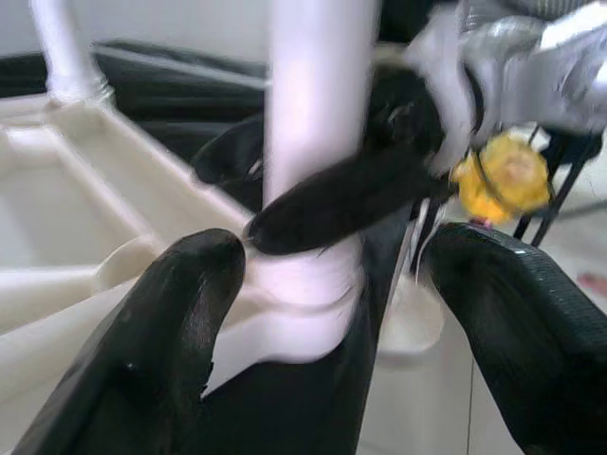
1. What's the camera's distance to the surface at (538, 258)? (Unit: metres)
Around 0.07 m.
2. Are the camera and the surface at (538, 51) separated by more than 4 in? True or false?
True.
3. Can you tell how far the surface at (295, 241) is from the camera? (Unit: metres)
Around 0.12 m.
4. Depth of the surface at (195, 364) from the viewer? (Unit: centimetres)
Around 7 cm.
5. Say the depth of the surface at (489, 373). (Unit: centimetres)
Around 8 cm.
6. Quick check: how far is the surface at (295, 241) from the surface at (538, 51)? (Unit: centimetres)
Around 20 cm.
